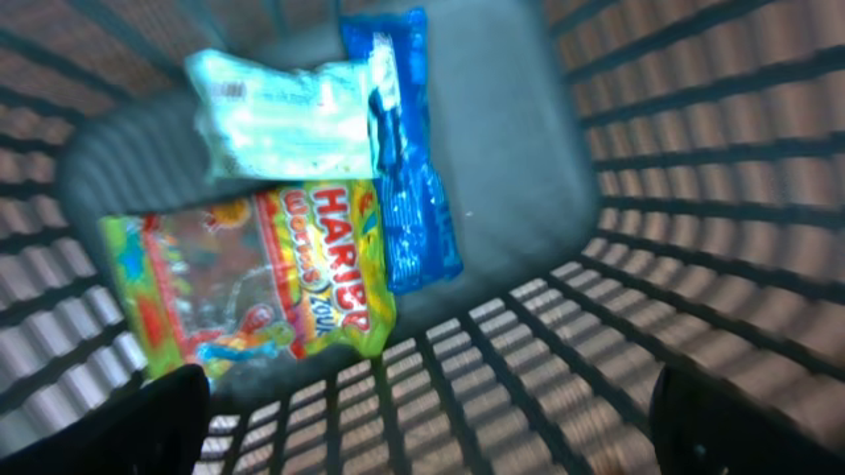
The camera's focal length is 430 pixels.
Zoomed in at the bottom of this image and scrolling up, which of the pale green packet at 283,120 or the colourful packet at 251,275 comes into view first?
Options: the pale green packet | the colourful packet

the colourful packet

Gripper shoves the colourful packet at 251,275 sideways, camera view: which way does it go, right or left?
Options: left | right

left

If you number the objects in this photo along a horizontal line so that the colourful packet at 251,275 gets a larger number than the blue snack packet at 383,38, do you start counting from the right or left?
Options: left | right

right

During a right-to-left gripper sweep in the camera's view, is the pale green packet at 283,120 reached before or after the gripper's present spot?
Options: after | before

after

